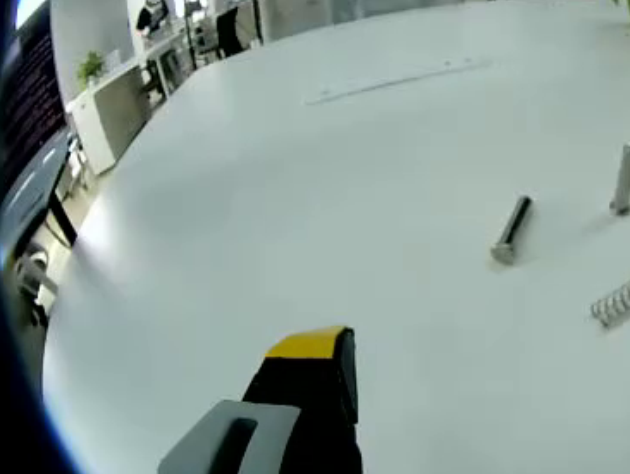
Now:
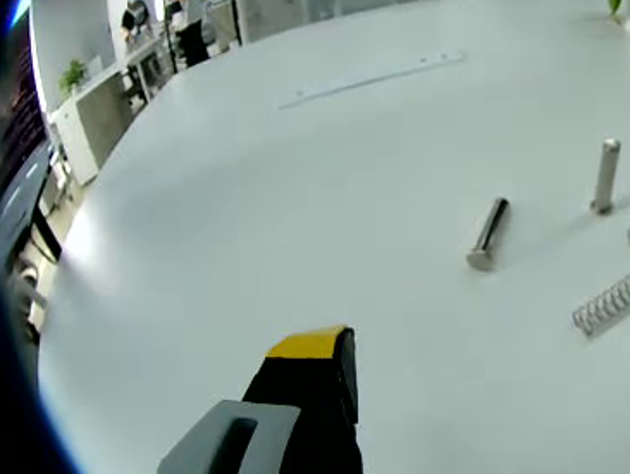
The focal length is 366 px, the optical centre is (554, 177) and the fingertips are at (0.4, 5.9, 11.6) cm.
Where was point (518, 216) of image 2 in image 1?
[541, 214]
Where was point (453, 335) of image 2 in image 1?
[473, 325]
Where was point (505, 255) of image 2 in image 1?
[527, 251]
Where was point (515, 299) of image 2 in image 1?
[534, 293]
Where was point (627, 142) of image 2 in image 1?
out of view
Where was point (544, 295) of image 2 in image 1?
[562, 290]
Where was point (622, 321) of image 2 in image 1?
out of view
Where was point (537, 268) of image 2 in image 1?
[557, 264]
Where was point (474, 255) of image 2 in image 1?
[498, 249]
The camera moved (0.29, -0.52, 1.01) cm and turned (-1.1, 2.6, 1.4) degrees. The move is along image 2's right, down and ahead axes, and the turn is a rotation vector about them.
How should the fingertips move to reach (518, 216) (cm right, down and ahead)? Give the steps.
Same point in image 1: (541, 214)
Lens distortion: small
Without the rotation = (541, 214) rotated by (1.1, -2.6, -1.4) degrees = (525, 208)
Disparity in y = 208 − 216 = -8 px, too small to triangulate
Depth ≈ 26.1 cm
Right of the camera = (x − centre x) × depth / focal length = (518 − 554) × 26.1 / 366 = -2.6 cm
Down from the camera = (y − centre y) × depth / focal length = (216 − 177) × 26.1 / 366 = 2.8 cm
Offset = (right, down, depth) − fingertips = (-2.6, 2.8, 26.1) − (0.4, 5.9, 11.6) = (-3.0, -3.1, 14.5) cm
If I closed now, would that point be between the fingertips? no
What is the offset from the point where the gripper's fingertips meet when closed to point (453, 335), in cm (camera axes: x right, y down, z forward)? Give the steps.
Same point in image 1: (473, 325)
Lens distortion: too large to triangulate
Depth ≈ 18.1 cm
Right of the camera ≈ -5.5 cm
Down from the camera ≈ 8.6 cm
Offset = (right, down, depth) − fingertips = (-5.5, 8.6, 18.1) − (0.4, 5.9, 11.6) = (-5.9, 2.7, 6.5) cm
If I closed now, would that point be between the fingertips? no
